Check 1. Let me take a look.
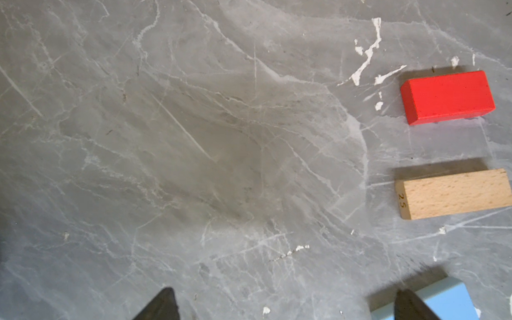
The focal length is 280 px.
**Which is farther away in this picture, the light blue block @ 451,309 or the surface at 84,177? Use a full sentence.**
Of the light blue block @ 451,309 and the surface at 84,177, the one sitting further away is the surface at 84,177.

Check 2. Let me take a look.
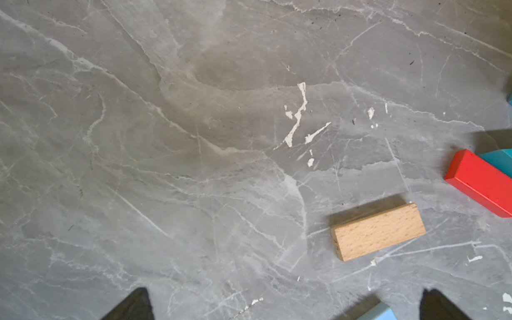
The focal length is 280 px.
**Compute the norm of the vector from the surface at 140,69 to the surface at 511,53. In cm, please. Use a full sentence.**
The Euclidean distance from the surface at 140,69 to the surface at 511,53 measures 37.2 centimetres.

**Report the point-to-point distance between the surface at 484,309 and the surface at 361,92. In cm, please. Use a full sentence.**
The distance from the surface at 484,309 to the surface at 361,92 is 20.1 centimetres.

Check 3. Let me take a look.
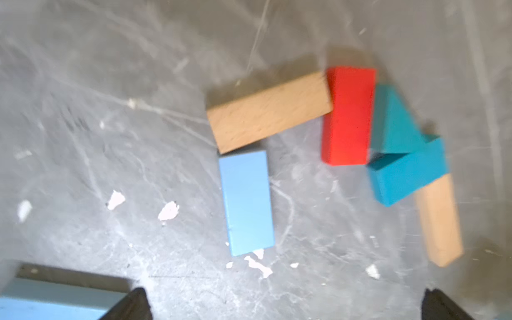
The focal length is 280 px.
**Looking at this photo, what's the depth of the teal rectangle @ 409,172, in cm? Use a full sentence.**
In camera coordinates, the teal rectangle @ 409,172 has a depth of 19.6 centimetres.

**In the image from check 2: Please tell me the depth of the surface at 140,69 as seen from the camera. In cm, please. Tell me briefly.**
The surface at 140,69 is at a depth of 25.9 centimetres.

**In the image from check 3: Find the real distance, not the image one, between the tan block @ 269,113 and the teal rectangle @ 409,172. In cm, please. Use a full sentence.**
The direct distance between the tan block @ 269,113 and the teal rectangle @ 409,172 works out to 11.4 centimetres.

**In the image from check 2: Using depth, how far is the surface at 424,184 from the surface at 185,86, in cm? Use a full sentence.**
distance from the surface at 424,184 to the surface at 185,86 is roughly 23.0 centimetres

